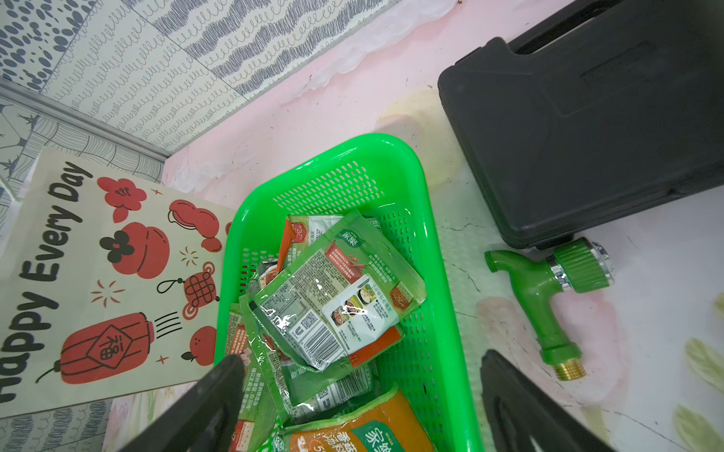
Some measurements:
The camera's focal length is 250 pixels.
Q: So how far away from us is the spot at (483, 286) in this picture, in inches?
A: 10.1 in.
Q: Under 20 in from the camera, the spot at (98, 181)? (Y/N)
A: Y.
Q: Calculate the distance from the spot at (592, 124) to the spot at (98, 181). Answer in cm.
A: 43.7 cm.
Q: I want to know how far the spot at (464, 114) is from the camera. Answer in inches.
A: 9.7 in.
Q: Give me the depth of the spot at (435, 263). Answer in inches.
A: 7.5 in.
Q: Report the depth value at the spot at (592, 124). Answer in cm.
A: 19.1 cm.
